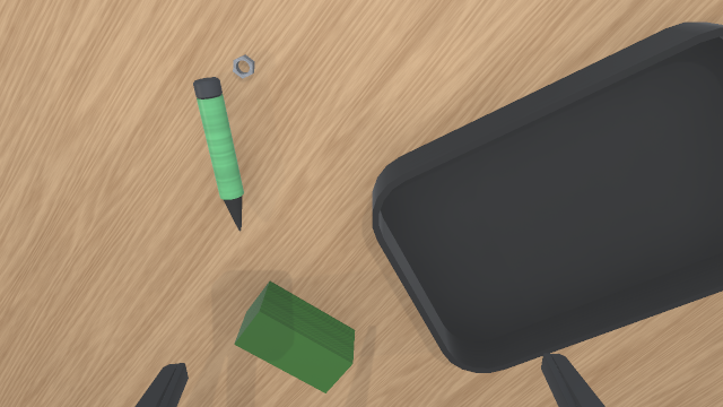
> Quick one: depth of the marker at column 220, row 144?
[A] 10.2 inches
[B] 3.0 inches
[C] 5.5 inches
[A]
> Quick one: depth of the tray at column 566, row 206?
[A] 3.8 inches
[B] 10.9 inches
[C] 6.4 inches
[B]
> Quick one: depth of the block at column 297, row 338?
[A] 11.3 inches
[B] 17.8 inches
[A]
> Quick one: depth of the nut at column 238, row 70?
[A] 16.1 inches
[B] 9.9 inches
[B]
> Quick one: depth of the spot at column 234, row 358?
[A] 13.2 inches
[B] 6.5 inches
[A]
